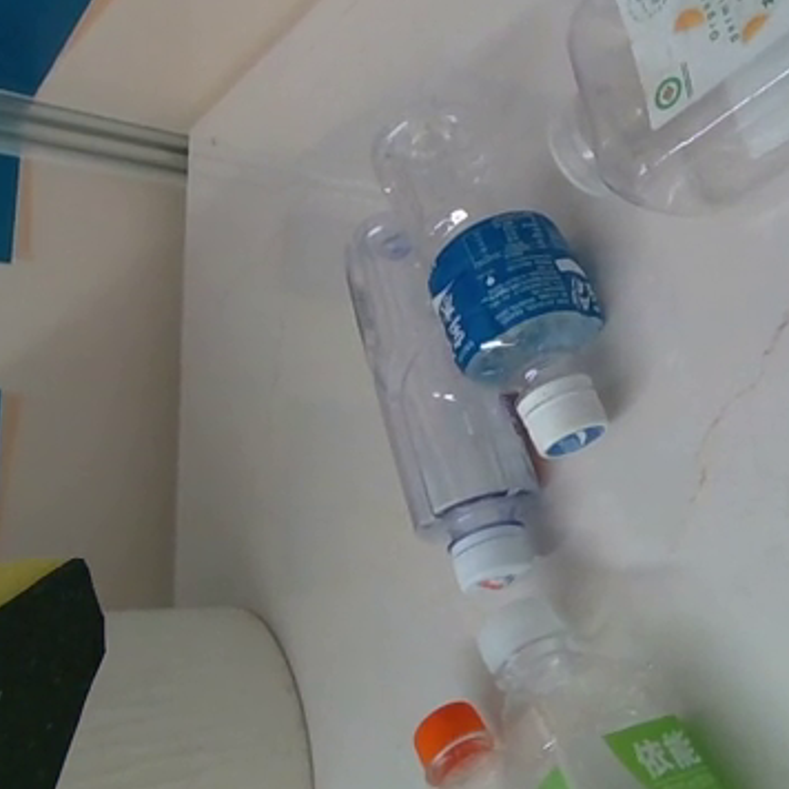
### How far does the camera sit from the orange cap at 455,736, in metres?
about 0.356 m

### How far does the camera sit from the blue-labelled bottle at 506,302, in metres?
about 0.330 m

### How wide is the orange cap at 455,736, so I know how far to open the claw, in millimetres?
about 32 mm

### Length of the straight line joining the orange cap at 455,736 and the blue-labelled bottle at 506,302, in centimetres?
about 18.2 cm

